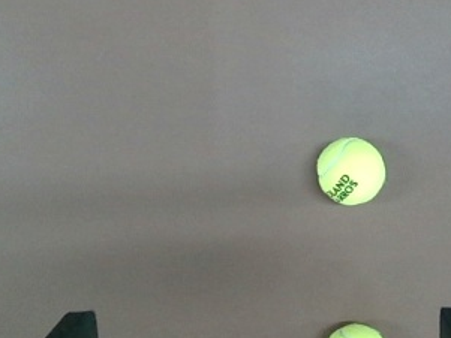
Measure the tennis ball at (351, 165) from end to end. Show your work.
Actual size ≈ 6.5 cm
Edge pixels: (351, 138), (351, 204)
Apparent size = 204 − 138 = 66 px
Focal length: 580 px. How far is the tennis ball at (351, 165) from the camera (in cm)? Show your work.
Depth = focal length × actual size ÷ apparent size = 580 × 6.5 ÷ 66 = 57.1 cm
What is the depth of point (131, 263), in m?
0.614
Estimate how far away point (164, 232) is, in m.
0.614
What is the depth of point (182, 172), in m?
0.614
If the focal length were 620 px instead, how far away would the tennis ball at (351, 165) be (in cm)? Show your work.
Depth = focal length × actual size ÷ apparent size = 620 × 6.5 ÷ 66 = 61.1 cm
